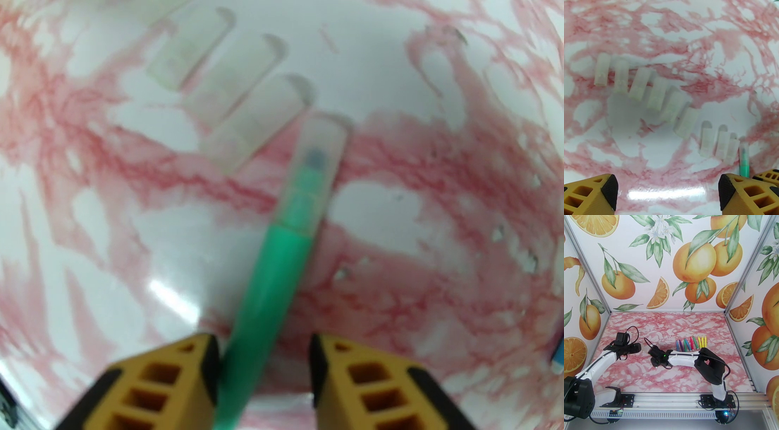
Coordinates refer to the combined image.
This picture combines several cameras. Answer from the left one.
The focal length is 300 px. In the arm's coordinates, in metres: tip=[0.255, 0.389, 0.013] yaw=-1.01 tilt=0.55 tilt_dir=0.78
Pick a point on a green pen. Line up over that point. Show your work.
Green pen: at (265, 304)
Where the gripper would land: (272, 350)
Gap right in the image ≈ -0.003 m
Gap up in the image ≈ 0.018 m
Image right, in the arm's axes = (cos(yaw), sin(yaw)) = (cos(-1.01), sin(-1.01)) = (0.532, -0.847)
Image up, in the arm's axes = (-sin(yaw), cos(yaw)) = (0.847, 0.532)
Move = gap right * image right + gap up * image up = -0.003 * (0.532, -0.847) + 0.018 * (0.847, 0.532) = (0.014, 0.012) m
New position = tip + move = (0.255, 0.389) + (0.014, 0.012) = (0.269, 0.401) m
Distance to move = sqrt(0.014^2 + 0.012^2) = 0.018 m
Lined up already (within 0.02 m)? 0.018 < 0.02, so yes
